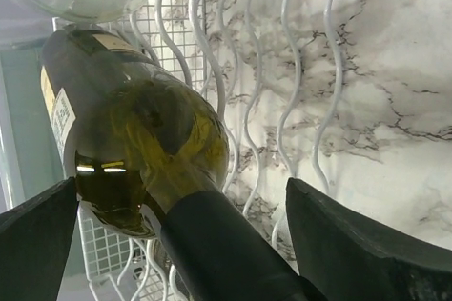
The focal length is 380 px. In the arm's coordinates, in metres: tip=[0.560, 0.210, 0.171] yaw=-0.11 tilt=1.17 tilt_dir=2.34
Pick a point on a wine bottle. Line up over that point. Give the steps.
Wine bottle: pixel (141, 140)
Spot straight below the gripper: (183, 187)
Offset right in the picture ≈ 0.004 m
Offset up in the picture ≈ 0.023 m
Picture right, in the arm's axes = (cos(yaw), sin(yaw)) = (cos(-0.11), sin(-0.11)) = (0.994, -0.110)
Picture up, in the arm's axes = (-sin(yaw), cos(yaw)) = (0.110, 0.994)
Move = offset right × picture right + offset up × picture up = 0.004 × (0.994, -0.110) + 0.023 × (0.110, 0.994) = (0.007, 0.022) m
Goal = tip + move = (0.560, 0.210) + (0.007, 0.022) = (0.567, 0.232) m
Distance to move = √(0.007² + 0.022²) = 0.023 m
Lined up to begin with (within 0.02 m)? 0.023 ≥ 0.02, so no
